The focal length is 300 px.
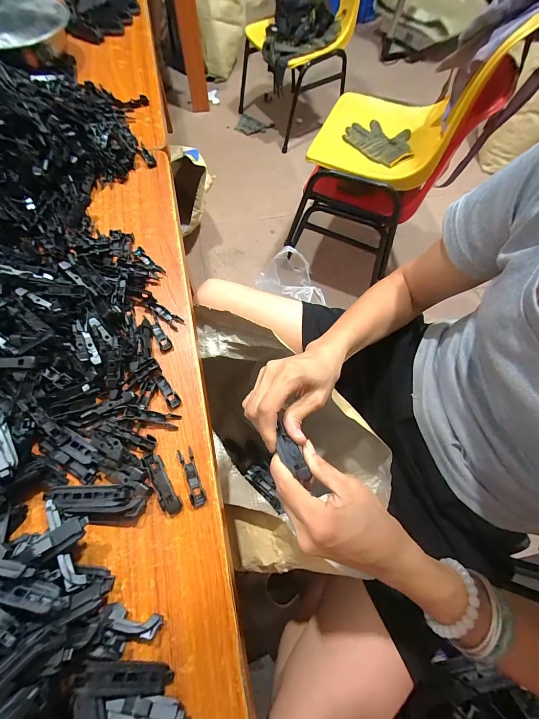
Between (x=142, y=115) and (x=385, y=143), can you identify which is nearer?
(x=142, y=115)

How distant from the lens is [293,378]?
258 millimetres

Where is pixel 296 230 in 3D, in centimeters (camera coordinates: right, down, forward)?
(9.0, -43.1, 99.3)

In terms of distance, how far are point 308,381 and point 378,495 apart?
0.20 metres

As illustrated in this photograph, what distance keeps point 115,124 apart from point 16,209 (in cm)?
22.9

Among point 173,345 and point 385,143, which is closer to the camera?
point 173,345

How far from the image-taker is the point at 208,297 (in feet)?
1.55

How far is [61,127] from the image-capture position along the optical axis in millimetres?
390

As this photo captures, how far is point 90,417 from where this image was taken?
0.31 meters

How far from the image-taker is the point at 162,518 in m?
0.28

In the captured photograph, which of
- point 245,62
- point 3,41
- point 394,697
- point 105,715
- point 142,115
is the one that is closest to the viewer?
point 105,715

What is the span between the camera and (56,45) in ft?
1.75

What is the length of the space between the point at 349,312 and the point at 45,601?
388 millimetres

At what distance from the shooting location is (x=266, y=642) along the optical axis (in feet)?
2.32

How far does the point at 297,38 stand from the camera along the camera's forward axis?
137.2cm

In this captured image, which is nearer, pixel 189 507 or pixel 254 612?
pixel 189 507

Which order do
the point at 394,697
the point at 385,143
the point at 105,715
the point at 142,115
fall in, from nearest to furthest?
1. the point at 105,715
2. the point at 394,697
3. the point at 142,115
4. the point at 385,143

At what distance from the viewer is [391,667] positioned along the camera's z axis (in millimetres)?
304

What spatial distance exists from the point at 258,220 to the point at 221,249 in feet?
0.77

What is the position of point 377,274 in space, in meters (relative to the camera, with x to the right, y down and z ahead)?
(0.362, -0.287, 1.001)

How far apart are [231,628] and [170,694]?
6.0cm

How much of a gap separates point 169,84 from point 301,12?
74.4cm

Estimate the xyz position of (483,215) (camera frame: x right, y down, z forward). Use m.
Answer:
(0.197, -0.132, 0.274)
